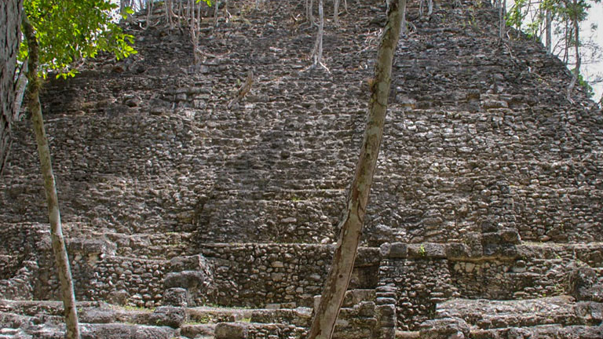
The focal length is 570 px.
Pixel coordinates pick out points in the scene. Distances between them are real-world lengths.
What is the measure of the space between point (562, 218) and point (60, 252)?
9.24m

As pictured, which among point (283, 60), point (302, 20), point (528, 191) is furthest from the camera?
point (302, 20)

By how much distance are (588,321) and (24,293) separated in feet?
29.4

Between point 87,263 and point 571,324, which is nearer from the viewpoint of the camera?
point 571,324

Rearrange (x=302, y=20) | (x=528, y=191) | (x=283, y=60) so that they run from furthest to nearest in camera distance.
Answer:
(x=302, y=20) > (x=283, y=60) > (x=528, y=191)

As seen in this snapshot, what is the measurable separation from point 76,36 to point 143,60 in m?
9.43

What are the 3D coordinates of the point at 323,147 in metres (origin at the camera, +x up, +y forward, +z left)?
(0.51, 13.28, -0.53)

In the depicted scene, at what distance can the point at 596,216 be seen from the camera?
1112 centimetres

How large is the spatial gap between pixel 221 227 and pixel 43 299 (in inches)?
130

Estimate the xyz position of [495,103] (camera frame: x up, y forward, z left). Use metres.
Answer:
(1.68, 14.30, -4.95)

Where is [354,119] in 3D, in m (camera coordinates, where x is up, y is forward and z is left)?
(1.24, 14.03, -1.32)

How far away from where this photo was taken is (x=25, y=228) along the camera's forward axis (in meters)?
11.6

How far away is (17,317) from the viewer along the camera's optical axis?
8.78 meters

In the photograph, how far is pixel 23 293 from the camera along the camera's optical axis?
10.0 meters

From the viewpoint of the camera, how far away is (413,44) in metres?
17.7

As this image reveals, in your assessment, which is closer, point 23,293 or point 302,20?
point 23,293

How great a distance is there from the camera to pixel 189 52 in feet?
61.5

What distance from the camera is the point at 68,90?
17439 millimetres

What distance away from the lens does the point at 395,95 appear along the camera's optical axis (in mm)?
15099

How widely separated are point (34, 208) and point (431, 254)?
8.67 metres

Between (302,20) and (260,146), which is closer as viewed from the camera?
(260,146)

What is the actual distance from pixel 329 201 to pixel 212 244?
249 cm

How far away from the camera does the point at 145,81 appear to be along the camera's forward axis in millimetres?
17093
